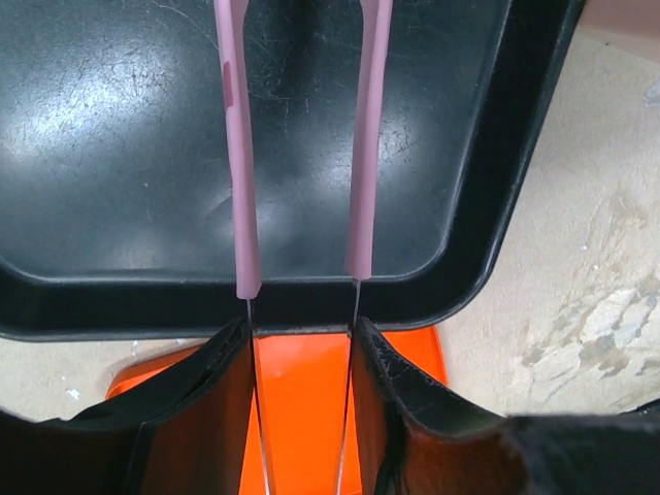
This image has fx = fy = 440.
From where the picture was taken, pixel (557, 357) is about 289mm away.
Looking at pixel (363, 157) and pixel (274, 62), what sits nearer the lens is pixel (363, 157).
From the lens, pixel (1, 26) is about 150mm away.
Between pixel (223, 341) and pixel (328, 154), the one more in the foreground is pixel (223, 341).
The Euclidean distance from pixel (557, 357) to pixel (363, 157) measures 240mm.
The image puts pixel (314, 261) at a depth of 219mm.
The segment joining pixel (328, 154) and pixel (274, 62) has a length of 43mm.
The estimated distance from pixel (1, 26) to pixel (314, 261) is 150mm.
